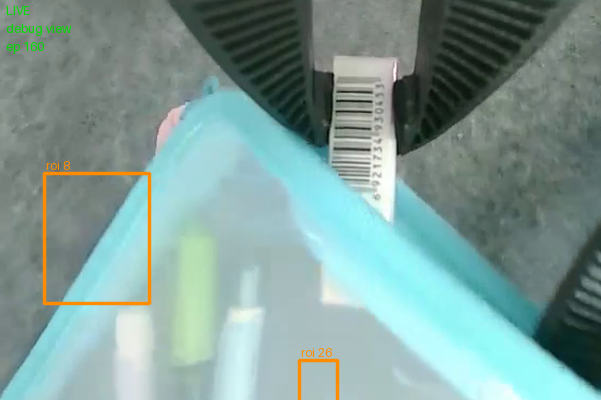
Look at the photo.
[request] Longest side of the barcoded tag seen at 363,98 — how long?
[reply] Approximately 3.6 cm.
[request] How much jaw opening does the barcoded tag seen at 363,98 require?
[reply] Approximately 1.7 cm.
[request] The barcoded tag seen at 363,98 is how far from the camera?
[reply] Approximately 12.7 cm.
